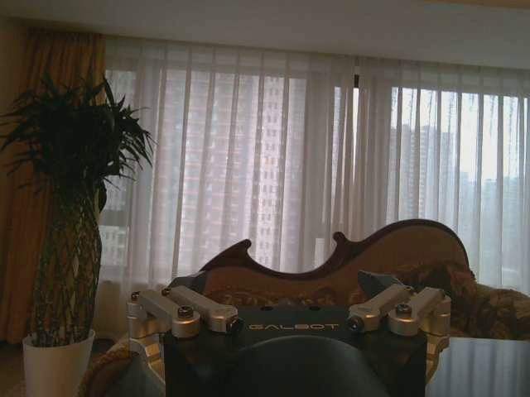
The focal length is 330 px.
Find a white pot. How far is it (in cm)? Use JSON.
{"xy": [54, 370], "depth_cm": 161.6}
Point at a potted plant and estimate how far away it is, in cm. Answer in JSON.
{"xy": [79, 138], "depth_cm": 168.2}
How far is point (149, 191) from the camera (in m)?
2.515
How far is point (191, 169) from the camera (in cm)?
253.7
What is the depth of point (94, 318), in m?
2.456
